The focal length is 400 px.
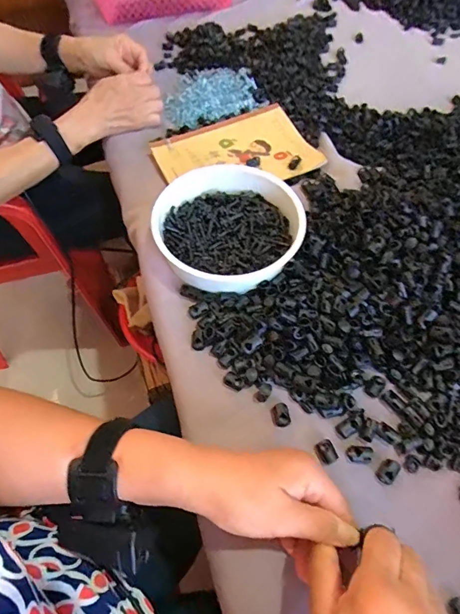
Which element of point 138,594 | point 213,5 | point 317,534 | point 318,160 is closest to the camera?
point 317,534

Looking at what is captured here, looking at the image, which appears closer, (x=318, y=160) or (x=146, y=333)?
(x=318, y=160)

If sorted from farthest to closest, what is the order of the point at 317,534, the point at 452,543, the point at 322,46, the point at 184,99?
the point at 322,46 > the point at 184,99 > the point at 452,543 > the point at 317,534

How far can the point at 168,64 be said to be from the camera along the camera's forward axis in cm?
67.8

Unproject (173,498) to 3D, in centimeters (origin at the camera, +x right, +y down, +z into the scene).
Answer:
(-3.9, 13.2, 27.2)

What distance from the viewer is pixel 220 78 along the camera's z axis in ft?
2.051

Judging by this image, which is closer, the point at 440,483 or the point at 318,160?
the point at 440,483

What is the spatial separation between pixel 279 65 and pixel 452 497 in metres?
0.621

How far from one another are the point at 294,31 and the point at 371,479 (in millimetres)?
706

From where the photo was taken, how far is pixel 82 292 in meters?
1.024

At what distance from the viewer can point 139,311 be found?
64.4 cm

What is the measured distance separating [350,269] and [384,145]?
248 mm

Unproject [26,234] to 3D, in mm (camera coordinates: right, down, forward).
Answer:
(-323, -115, 627)

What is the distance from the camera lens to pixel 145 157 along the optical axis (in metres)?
0.563

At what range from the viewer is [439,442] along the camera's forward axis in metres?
0.345

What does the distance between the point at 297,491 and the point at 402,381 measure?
0.548 ft

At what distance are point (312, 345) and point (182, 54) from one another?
22.98 inches

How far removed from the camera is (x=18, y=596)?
0.687 ft

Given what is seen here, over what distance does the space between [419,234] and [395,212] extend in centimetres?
3.5

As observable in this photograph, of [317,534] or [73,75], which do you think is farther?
[73,75]

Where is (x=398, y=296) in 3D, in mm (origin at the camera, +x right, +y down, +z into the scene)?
(167, -11, 391)

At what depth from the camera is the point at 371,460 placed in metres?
0.346

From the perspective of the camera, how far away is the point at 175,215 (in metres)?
0.464
